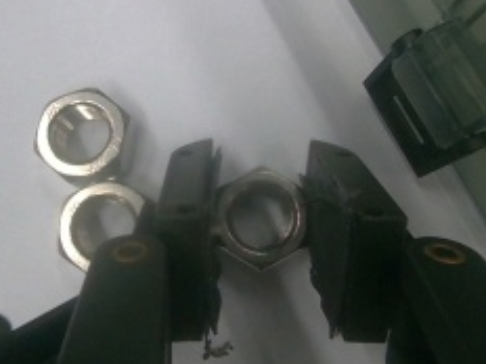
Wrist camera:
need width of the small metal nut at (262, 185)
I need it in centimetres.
1.8 cm.
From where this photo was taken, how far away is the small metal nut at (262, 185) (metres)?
0.090 m.
